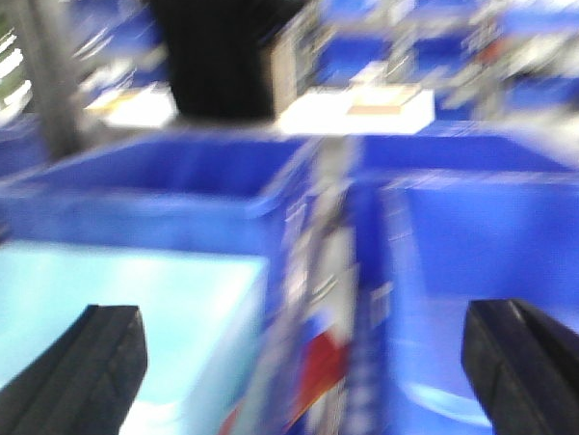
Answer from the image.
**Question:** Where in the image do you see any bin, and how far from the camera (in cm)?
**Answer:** (162, 295), 45.2 cm

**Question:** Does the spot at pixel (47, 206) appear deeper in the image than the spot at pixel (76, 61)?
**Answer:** No.

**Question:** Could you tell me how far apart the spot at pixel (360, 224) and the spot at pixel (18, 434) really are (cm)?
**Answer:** 64.3 cm.

